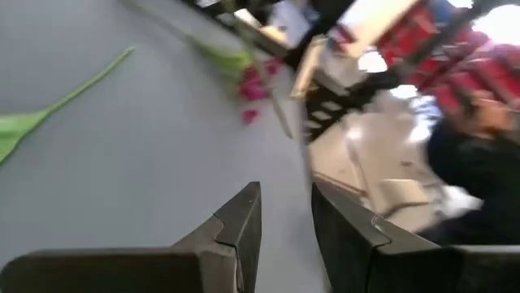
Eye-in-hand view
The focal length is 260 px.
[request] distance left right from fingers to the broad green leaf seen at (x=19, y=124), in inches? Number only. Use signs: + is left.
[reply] +9
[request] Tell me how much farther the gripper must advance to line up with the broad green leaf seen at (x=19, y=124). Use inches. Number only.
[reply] 5
